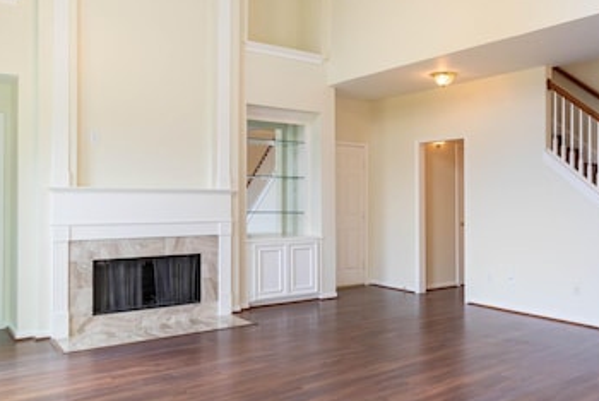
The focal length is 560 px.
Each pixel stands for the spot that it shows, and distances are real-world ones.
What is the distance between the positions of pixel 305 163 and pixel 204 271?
197 centimetres

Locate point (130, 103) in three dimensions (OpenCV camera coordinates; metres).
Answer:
(-1.66, -0.98, 5.95)

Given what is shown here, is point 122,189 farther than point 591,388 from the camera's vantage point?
Yes

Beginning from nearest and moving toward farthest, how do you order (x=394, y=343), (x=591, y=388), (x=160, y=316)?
1. (x=591, y=388)
2. (x=394, y=343)
3. (x=160, y=316)

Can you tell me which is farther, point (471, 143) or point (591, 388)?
point (471, 143)

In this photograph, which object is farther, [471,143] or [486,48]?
[471,143]

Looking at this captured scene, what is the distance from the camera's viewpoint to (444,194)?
8.03 m

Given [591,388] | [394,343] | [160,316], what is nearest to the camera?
[591,388]

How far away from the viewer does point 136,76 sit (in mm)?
5968

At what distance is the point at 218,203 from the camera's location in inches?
250

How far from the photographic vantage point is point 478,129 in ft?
21.9

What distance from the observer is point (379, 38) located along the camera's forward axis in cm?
630

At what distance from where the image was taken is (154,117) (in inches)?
239

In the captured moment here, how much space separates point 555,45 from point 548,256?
2259 mm

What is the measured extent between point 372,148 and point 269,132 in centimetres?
172

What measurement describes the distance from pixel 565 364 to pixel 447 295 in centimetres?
315

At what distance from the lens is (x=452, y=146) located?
806 cm

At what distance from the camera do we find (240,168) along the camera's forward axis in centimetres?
657

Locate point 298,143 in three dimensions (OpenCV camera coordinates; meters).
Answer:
(0.02, -0.76, 7.43)

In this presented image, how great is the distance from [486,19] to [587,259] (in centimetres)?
263

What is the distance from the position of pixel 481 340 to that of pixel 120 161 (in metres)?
3.93

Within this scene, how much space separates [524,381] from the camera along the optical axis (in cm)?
382

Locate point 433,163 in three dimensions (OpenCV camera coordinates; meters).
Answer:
(1.96, -0.53, 7.93)
